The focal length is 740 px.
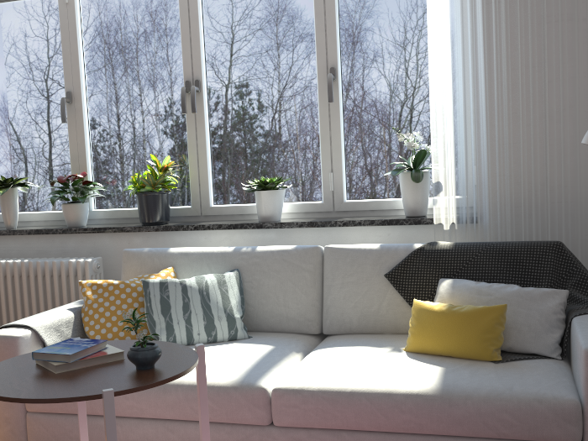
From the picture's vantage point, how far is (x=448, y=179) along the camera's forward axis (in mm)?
3470

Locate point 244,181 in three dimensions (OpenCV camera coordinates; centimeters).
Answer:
(-27, -21, 410)

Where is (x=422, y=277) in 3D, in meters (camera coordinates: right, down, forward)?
(0.56, 0.25, 3.21)

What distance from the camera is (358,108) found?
153 inches

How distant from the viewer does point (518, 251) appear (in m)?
3.14

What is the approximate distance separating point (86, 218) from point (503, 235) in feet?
7.51

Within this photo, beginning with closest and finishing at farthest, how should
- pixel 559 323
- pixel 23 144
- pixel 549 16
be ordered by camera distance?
pixel 559 323
pixel 549 16
pixel 23 144

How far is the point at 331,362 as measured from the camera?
2838 mm

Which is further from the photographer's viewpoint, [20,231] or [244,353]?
[20,231]

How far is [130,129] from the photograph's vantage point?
4.28 m

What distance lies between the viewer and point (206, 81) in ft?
13.5

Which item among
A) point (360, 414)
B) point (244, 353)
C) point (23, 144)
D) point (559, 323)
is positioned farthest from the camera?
point (23, 144)

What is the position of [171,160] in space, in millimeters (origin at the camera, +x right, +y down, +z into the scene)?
(-692, -337, 4219)

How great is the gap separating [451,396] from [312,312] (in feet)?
3.30

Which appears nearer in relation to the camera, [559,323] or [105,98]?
[559,323]

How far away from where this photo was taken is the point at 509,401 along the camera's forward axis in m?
2.42

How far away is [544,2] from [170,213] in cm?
221

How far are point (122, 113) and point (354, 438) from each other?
2493 mm

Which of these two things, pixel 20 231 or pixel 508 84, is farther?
pixel 20 231

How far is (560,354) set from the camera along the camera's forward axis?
9.24 ft

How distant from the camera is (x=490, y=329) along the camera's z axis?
2.74m

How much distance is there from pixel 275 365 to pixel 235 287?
0.58 meters

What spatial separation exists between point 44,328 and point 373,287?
1.41 metres
